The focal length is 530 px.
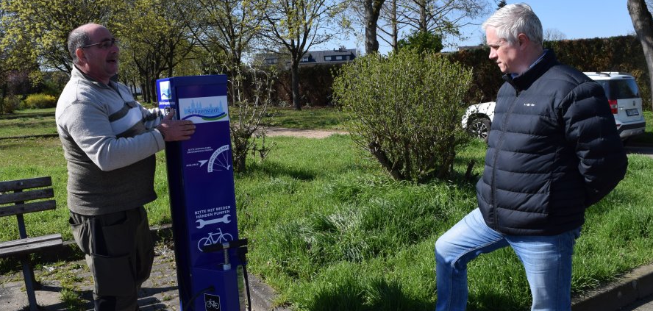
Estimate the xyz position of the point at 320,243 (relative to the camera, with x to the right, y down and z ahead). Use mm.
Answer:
(-55, 781, 4735)

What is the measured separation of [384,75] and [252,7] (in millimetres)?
21240

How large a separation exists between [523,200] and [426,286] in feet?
5.08

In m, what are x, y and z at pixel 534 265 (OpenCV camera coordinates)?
(1.03, 0.55, 2.65)

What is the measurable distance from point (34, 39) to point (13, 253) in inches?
832

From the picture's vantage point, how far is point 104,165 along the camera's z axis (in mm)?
2736

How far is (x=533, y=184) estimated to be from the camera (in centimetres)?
255

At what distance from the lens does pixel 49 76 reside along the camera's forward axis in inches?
1972

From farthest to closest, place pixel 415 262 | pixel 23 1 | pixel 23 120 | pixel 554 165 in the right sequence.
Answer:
pixel 23 120, pixel 23 1, pixel 415 262, pixel 554 165

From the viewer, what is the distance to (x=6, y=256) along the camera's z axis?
410 centimetres

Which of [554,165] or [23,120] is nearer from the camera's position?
[554,165]

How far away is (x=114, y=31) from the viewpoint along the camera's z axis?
75.1ft

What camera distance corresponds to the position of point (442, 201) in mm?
5630

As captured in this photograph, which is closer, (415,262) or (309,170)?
(415,262)

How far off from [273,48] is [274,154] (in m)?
23.1

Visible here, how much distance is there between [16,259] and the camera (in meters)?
5.08

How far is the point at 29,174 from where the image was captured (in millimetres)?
9013

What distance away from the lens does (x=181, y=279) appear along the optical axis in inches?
131

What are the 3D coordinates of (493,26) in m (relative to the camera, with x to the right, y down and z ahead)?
(0.83, -0.64, 2.65)

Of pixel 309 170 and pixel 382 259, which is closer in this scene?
pixel 382 259

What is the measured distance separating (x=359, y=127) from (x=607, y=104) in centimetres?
419

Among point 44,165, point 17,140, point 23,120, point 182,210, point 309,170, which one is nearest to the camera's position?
point 182,210

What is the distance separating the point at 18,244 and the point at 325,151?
730 cm
